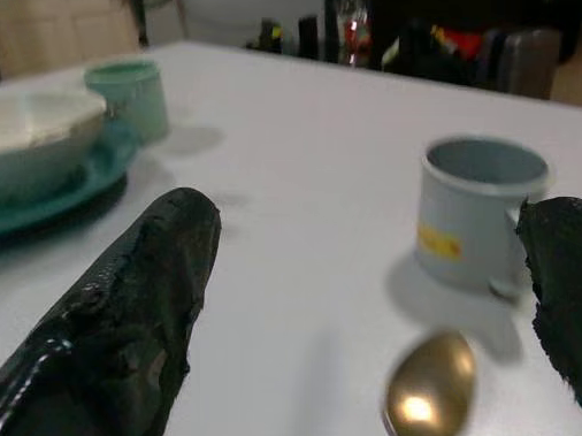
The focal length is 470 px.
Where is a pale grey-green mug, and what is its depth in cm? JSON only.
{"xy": [480, 199], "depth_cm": 25.4}
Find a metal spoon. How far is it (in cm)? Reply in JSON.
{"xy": [431, 384], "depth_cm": 21.7}
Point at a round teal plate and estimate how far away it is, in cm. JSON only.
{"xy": [109, 159], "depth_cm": 40.7}
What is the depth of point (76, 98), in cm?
42.3
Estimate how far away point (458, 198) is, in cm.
26.1
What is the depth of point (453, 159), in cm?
32.0
